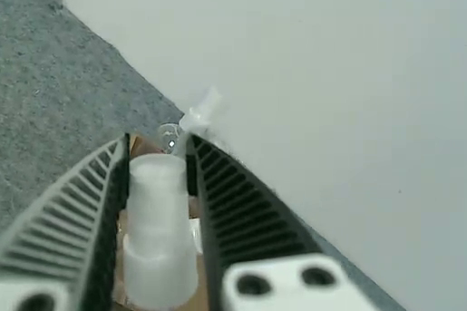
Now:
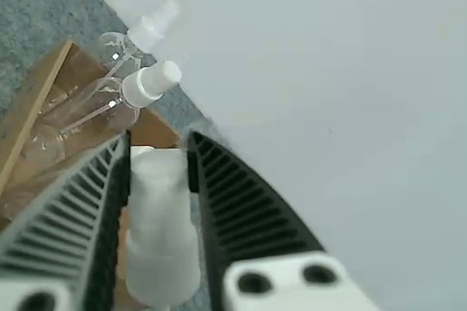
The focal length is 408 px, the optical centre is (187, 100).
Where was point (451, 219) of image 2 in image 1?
out of view
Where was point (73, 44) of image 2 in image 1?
[137, 138]
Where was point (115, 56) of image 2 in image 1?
[171, 144]
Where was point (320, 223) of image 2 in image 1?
[409, 292]
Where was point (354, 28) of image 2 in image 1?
[396, 88]
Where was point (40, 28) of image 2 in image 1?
[110, 126]
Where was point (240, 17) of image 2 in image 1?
[285, 92]
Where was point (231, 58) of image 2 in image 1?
[284, 129]
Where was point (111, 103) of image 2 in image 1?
hidden
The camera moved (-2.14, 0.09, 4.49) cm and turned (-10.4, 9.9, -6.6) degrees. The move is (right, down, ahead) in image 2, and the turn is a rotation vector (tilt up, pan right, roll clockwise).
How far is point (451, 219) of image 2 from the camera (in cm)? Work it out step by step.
Same point in image 1: out of view, so can't triangulate
Estimated depth ≈ 56.1 cm
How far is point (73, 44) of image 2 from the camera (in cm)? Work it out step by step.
Same point in image 1: (137, 138)
Lens distortion: small
With the camera's turn undone = (137, 138) rotated by (10.4, -9.9, 6.6) degrees = (63, 53)
Shift in x = 63 - 73 = -10 px
Pixels from centre = 63 - 187 = -124 px
Depth = (focal length · move right - pixels from centre · move ahead) / shift = (408 · (-2.14) - (-124) · 4.49) / (-10) = (-873.12 - (-556.76)) / (-10) = -316.36 / (-10) = 31.6 cm
